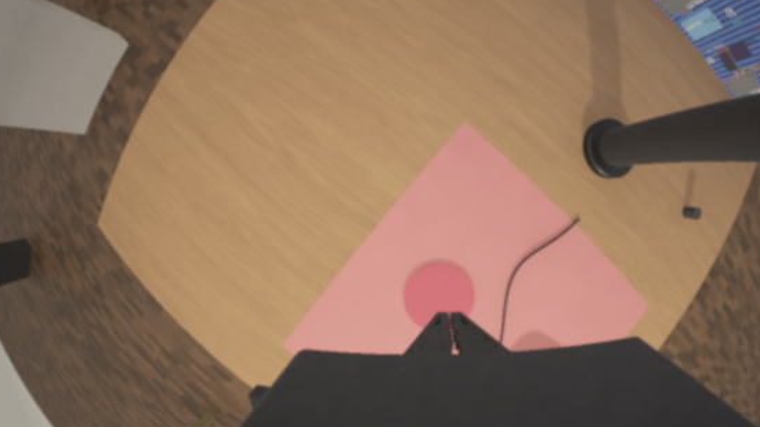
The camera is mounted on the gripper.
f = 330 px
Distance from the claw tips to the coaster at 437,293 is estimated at 30.0 centimeters.
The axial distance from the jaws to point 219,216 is 28.3 centimeters.
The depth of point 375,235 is 43.7 centimeters.
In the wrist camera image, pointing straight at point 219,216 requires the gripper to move up.
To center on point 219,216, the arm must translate left.
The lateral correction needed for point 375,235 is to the left.
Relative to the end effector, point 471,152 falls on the right.
